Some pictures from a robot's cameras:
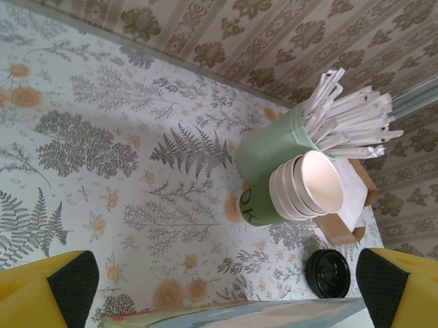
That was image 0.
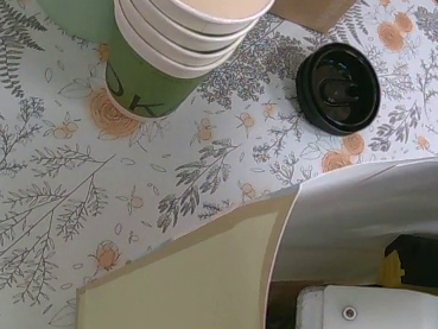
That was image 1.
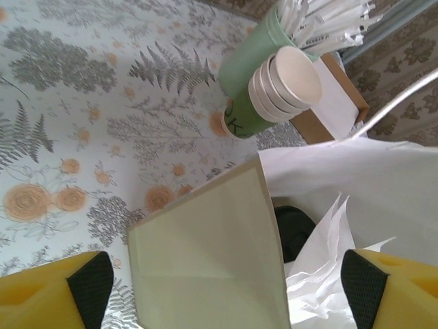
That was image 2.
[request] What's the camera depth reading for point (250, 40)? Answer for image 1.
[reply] 47 centimeters.
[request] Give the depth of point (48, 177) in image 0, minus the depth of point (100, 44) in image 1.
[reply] -9 centimeters.
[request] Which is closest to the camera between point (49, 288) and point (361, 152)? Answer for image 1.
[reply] Point (49, 288).
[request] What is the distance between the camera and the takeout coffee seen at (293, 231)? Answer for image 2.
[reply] 29 centimeters.
